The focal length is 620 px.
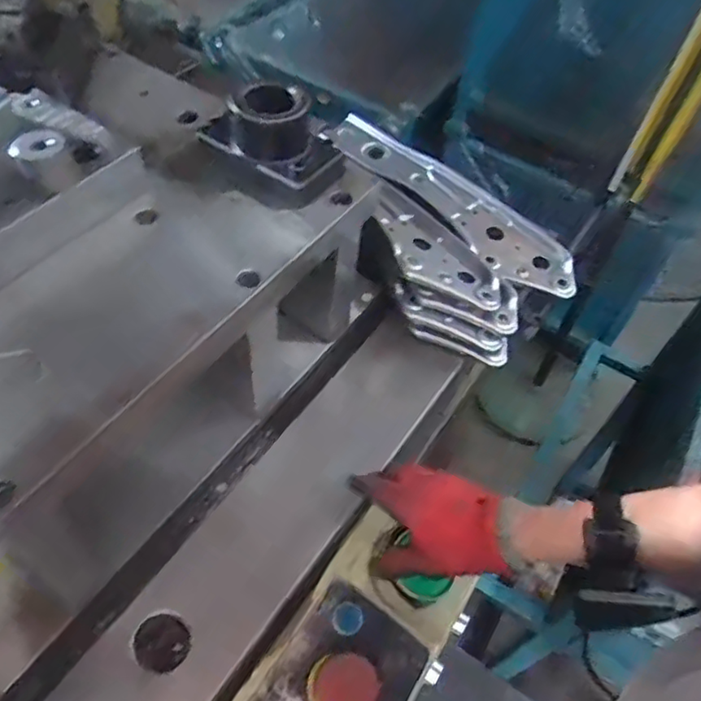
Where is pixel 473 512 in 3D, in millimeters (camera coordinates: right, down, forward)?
(103, 135, 516)

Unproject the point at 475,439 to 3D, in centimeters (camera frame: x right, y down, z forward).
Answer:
(42.3, 30.2, 209.4)

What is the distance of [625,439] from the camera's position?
65.41 inches

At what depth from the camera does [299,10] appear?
2103 mm

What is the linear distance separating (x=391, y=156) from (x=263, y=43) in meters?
1.550

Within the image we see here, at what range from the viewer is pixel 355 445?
2.594 feet

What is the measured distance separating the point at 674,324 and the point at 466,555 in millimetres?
1359

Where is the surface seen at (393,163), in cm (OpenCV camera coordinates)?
(6.4, -28.0, 92.5)

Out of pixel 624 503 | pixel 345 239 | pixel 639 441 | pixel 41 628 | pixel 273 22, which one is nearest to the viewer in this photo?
pixel 624 503

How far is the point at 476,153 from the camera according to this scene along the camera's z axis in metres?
1.944

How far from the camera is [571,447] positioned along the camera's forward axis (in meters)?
2.003

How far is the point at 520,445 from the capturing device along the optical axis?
6.758 feet

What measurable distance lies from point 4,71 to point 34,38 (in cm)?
4.8

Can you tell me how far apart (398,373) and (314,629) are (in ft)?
1.141

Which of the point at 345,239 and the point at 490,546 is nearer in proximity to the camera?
the point at 490,546

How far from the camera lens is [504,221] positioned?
871 millimetres

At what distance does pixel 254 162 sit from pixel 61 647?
0.483 m

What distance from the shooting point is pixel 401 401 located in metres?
0.822

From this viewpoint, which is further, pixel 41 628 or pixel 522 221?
pixel 522 221

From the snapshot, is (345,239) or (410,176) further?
(410,176)

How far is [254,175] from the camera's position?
58.5cm

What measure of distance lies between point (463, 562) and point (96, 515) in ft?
1.072

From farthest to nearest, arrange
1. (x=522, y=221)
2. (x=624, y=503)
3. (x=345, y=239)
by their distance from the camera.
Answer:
(x=522, y=221)
(x=345, y=239)
(x=624, y=503)
